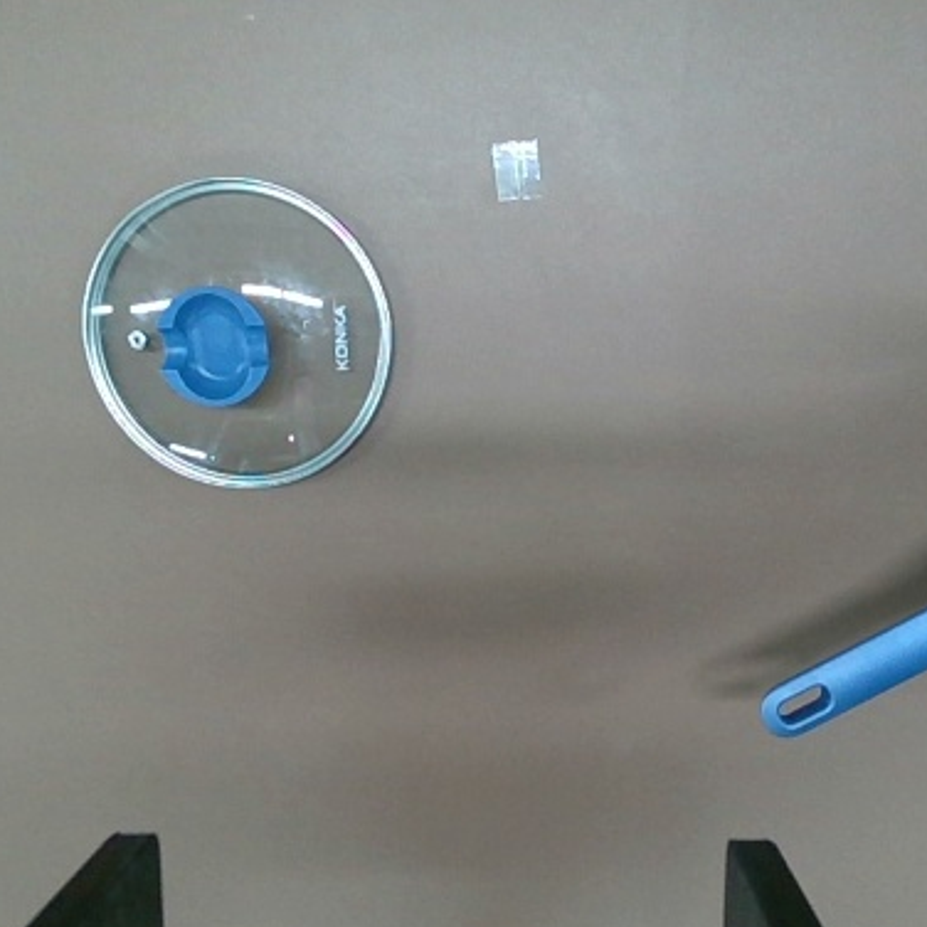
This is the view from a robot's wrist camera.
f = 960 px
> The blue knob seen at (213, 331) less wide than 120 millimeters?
Yes.
